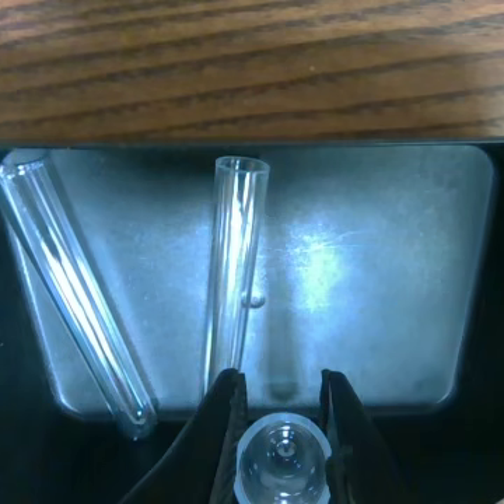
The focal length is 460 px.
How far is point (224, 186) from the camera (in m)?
0.146
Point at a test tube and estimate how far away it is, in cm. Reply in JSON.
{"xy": [240, 172], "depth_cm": 14.4}
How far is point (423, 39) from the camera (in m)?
0.135
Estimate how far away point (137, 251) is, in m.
0.160
